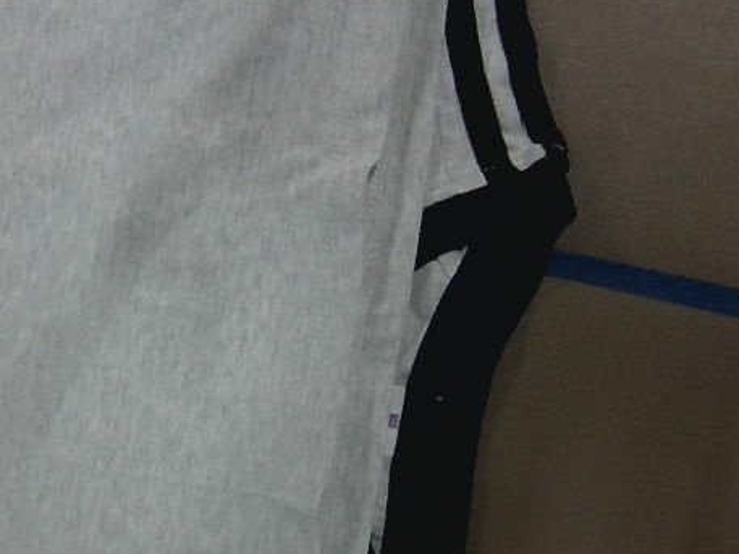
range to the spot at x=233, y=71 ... 28.6 cm.
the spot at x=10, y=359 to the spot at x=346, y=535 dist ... 14.5 cm.
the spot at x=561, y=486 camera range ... 26.6 cm.
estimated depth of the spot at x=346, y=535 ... 26.6 cm.
